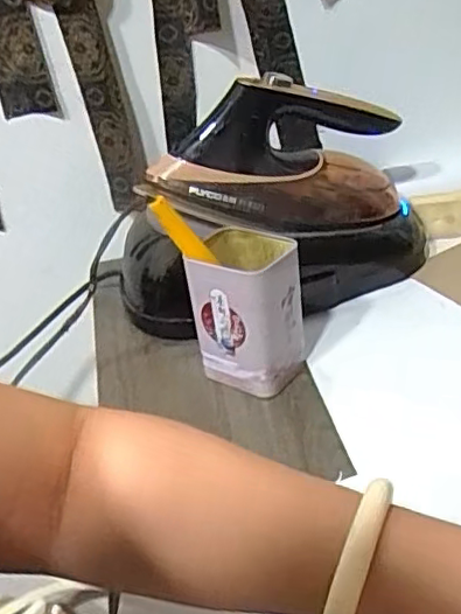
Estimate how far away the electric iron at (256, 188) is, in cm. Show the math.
Edges: (124, 239), (427, 239)
Actual span across the line of sight ~ 26.8 cm
Span in the image = 427 - 124 = 303 px
Focal length ~ 670 px
Depth = focal length * actual span / span in the image = 670 * 26.8 / 303 = 59.3 cm
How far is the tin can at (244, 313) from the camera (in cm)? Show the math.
Edges: (246, 230), (246, 393)
Actual span across the line of sight ~ 12.6 cm
Span in the image = 393 - 230 = 163 px
Depth = focal length * actual span / span in the image = 670 * 12.6 / 163 = 51.8 cm
